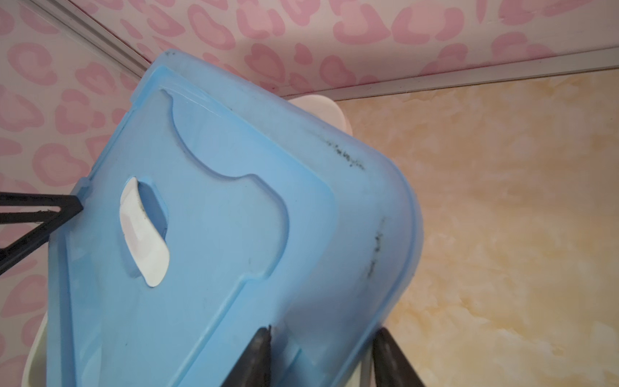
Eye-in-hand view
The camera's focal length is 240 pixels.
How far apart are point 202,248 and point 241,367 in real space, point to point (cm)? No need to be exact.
About 8 centimeters apart.
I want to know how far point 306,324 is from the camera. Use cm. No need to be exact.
I'd say 9 centimeters.
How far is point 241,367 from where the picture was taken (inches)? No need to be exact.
It's about 3 inches away.
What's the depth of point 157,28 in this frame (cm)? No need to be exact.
Estimated at 43 centimeters.
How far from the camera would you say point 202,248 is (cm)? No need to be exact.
About 14 centimeters from the camera.
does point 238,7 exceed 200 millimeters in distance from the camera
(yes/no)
Yes
